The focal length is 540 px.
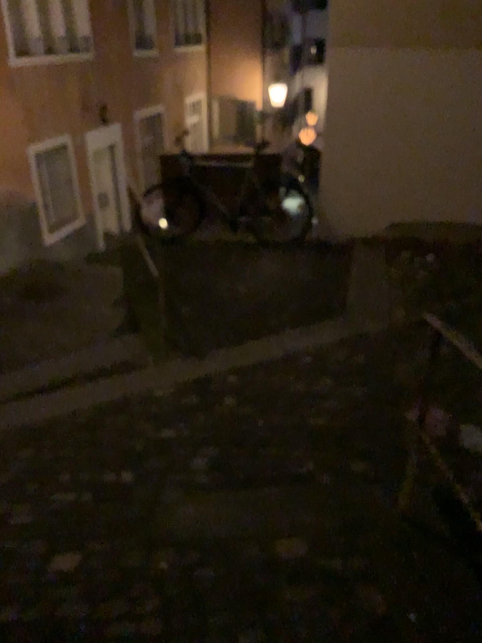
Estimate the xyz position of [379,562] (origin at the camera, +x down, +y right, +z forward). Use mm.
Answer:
(806, 452, 1759)

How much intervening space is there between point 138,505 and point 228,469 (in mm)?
435

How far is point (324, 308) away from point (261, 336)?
25.8 inches

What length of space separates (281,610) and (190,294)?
10.9ft

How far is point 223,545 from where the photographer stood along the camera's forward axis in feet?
6.17

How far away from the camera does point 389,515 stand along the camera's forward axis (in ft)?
6.54

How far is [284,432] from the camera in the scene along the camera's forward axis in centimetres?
271

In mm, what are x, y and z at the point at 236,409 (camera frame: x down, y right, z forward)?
(515, -22, 2938)

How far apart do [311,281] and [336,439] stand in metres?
2.37

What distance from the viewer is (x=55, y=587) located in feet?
5.64

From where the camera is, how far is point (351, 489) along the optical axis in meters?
2.19

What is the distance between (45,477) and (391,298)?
2.87 meters

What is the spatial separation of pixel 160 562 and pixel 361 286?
124 inches

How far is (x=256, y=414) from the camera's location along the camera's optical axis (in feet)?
9.46

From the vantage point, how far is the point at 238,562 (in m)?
1.79

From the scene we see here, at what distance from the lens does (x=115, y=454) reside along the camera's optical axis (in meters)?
2.56

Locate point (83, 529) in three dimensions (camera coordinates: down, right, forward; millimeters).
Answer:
(805, -588, 2025)

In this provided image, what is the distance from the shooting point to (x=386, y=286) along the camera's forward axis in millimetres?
4461
